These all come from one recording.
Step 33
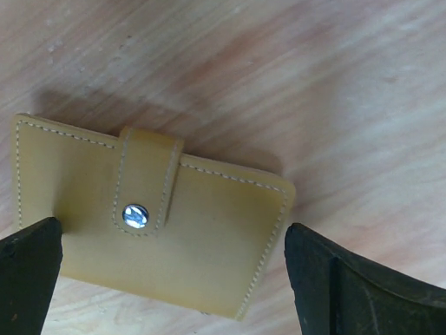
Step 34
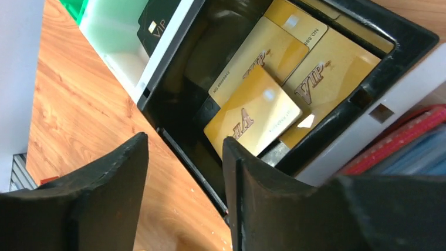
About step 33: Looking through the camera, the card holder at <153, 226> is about 14.5cm away.
